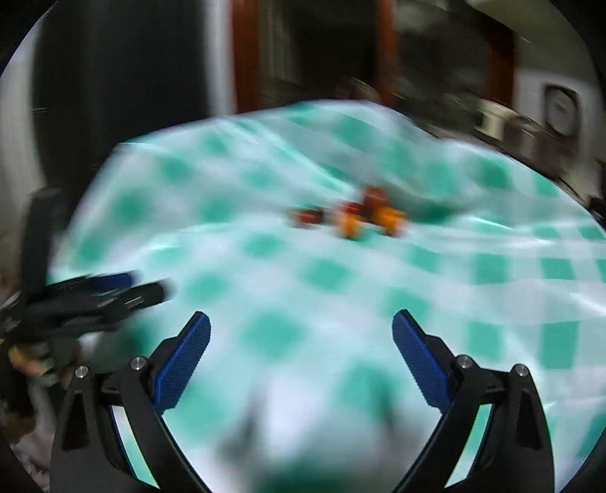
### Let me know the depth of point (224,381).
0.208 metres

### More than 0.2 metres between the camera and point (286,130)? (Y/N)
Y

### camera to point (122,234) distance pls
0.316 metres

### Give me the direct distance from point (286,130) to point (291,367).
0.448 metres

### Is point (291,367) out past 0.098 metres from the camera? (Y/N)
Y

